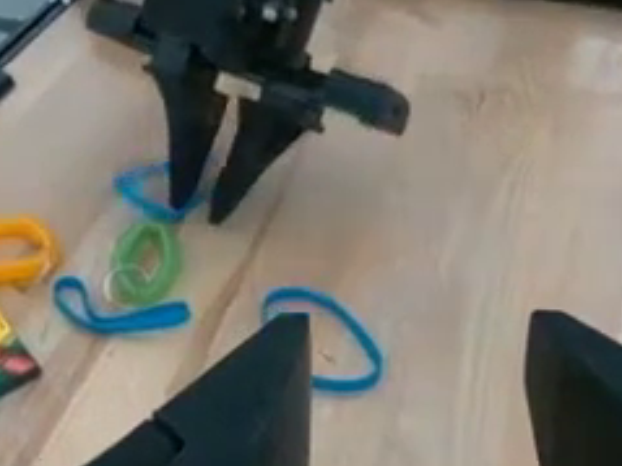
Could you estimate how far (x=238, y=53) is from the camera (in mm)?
410

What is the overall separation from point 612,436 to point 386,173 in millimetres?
428

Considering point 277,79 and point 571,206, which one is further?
point 571,206

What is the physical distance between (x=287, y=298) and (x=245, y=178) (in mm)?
71

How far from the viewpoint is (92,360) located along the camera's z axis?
403 millimetres

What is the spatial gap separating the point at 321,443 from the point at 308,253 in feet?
0.39

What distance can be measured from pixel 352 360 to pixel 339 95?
5.06 inches

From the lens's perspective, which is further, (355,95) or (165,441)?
(355,95)

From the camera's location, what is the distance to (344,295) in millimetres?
431

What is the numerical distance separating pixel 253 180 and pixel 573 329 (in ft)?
1.20

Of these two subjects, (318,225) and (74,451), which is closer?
(74,451)

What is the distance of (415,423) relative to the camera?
37.4 cm

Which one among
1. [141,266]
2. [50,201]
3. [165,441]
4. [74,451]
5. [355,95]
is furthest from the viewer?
[50,201]

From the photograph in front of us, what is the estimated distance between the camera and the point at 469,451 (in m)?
0.36

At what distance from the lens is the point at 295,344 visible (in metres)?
0.09

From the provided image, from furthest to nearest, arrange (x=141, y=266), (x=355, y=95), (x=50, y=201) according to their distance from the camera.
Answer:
(x=50, y=201) > (x=141, y=266) > (x=355, y=95)

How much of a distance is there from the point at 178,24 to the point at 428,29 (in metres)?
0.28

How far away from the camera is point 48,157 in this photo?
520mm

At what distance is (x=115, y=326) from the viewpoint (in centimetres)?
41.4

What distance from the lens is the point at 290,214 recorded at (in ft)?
1.57

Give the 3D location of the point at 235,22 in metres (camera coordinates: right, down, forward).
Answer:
(-0.035, -0.098, 0.390)

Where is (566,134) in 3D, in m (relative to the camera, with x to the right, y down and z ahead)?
(0.162, -0.063, 0.530)

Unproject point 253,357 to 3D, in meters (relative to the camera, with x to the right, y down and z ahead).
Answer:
(-0.006, 0.013, 0.090)
